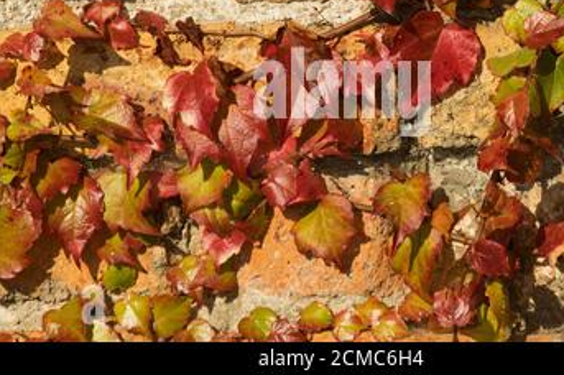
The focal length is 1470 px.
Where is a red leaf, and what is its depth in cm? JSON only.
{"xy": [242, 132], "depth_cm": 88.5}
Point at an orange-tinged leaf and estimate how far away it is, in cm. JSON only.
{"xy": [12, 236], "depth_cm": 91.7}
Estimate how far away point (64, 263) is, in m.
0.926
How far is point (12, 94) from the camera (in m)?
0.913
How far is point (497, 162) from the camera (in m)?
0.876
